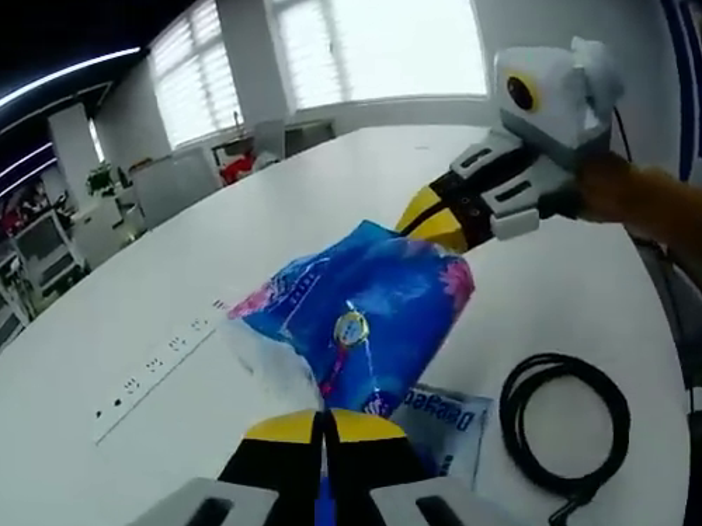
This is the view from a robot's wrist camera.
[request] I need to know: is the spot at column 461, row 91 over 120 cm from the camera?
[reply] yes
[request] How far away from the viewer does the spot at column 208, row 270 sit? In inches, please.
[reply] 18.8 in
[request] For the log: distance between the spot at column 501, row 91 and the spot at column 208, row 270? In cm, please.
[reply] 49.3 cm
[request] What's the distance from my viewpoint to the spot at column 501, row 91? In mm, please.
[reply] 147 mm
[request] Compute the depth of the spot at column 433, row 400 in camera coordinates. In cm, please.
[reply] 19.5 cm
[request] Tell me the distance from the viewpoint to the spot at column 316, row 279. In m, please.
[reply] 0.146 m
